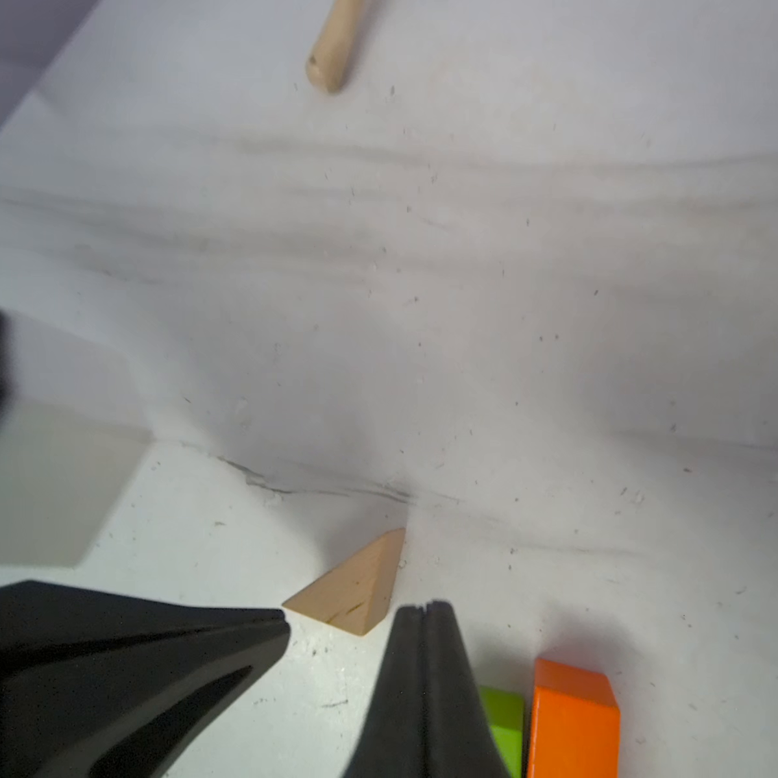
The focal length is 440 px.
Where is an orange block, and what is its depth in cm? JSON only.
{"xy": [577, 719], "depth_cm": 15.5}
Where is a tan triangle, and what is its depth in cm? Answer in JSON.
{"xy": [347, 597], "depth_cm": 18.4}
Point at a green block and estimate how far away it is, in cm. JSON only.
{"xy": [503, 703], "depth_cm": 17.8}
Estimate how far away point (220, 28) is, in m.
0.320
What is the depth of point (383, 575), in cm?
19.2
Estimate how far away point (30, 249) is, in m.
0.324
